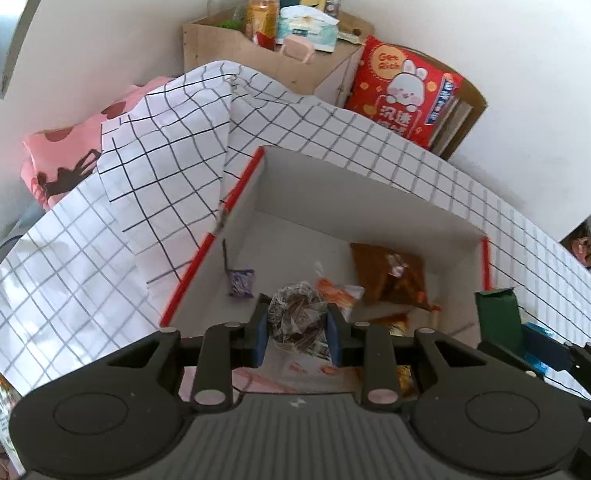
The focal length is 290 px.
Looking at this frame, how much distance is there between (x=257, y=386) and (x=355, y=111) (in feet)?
3.03

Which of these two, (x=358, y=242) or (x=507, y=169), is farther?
(x=507, y=169)

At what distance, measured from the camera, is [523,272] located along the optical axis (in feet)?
1.34

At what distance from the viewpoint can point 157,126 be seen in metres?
0.40

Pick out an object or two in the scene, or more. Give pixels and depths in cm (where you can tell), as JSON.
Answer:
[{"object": "clear-wrapped dark round snack", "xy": [296, 313]}, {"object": "orange packet", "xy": [336, 291], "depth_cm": 28.5}, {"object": "purple packet", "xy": [241, 283], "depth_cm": 31.5}, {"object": "brown packet", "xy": [391, 273], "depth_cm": 30.0}]

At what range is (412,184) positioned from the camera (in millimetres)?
460

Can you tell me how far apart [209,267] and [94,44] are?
47.3 cm

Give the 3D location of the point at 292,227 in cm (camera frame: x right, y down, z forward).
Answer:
(-0.4, -1.6, 37.0)

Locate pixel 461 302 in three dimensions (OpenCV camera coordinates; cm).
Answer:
(18.8, 7.1, 29.0)

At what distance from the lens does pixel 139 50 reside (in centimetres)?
44.5

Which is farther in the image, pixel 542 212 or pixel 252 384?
pixel 542 212

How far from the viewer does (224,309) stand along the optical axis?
302 millimetres

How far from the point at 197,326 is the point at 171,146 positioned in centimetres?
26.1

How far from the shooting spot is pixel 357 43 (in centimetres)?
73.0

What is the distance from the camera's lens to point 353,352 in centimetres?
9.2

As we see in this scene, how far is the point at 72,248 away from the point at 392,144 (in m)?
0.54

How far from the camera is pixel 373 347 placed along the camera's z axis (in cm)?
8.3

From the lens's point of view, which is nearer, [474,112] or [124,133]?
[124,133]
